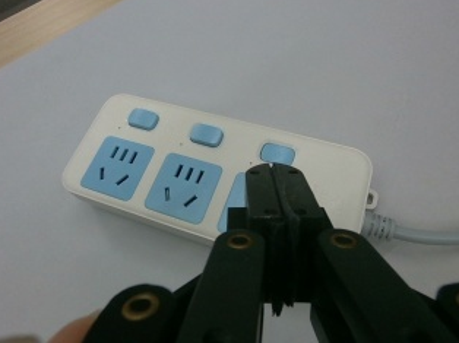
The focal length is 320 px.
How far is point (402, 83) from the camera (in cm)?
22.4
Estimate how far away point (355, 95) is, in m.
0.223
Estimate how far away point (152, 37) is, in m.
0.268
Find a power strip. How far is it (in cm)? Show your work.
Location: (164, 156)
Opposite edges: (202, 239), (231, 120)
Span in pixels = sqrt((231 - 202)**2 + (239 - 120)**2) = 122 px
Actual span ~ 7.0 cm
Distance from the camera = focal length * actual span / span in pixels = 320 * 7.0 / 122 = 18.4 cm
